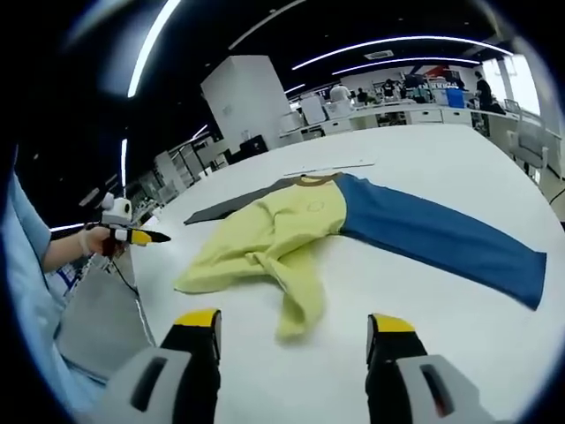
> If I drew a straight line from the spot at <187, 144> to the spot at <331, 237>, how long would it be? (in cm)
649.4 cm
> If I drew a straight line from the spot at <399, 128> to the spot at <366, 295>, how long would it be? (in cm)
88.5 cm
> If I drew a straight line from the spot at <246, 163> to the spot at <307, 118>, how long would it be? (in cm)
165.5 cm
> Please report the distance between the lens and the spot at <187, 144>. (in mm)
5023 mm
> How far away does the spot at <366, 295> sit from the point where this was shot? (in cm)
17.3 cm
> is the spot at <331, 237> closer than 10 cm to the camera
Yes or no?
no
